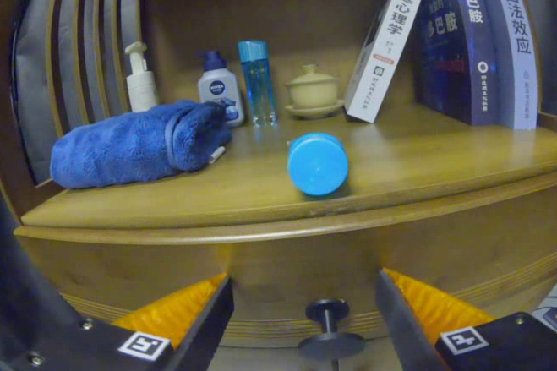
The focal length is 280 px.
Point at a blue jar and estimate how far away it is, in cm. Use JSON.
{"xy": [317, 164], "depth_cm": 13.2}
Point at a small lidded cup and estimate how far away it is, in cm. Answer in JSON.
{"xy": [313, 90], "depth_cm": 34.9}
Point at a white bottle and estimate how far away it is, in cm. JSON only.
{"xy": [221, 87], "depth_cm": 37.8}
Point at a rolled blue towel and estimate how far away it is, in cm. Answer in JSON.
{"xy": [139, 144], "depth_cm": 18.5}
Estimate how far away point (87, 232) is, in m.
0.139
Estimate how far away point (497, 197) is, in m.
0.129
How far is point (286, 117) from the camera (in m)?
0.415
